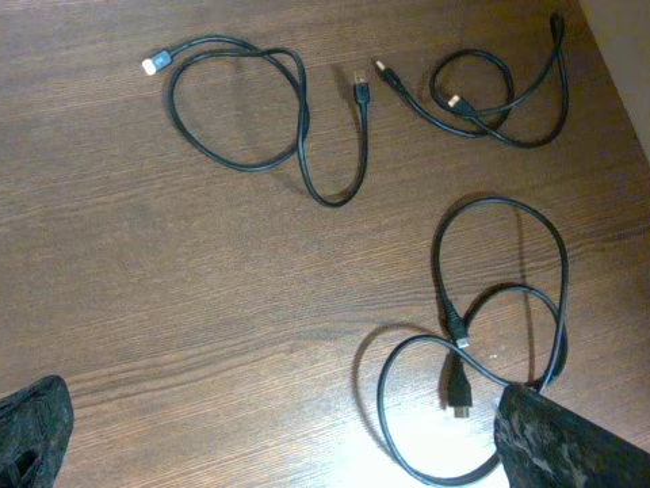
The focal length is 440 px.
Tool tip moves 10 centimetres along its heading. Still short of the small plug @ x=458, y=381 afterwards?
=> yep
Does the small plug @ x=458, y=381 appear on the right-hand side relative to the gripper?
=> yep
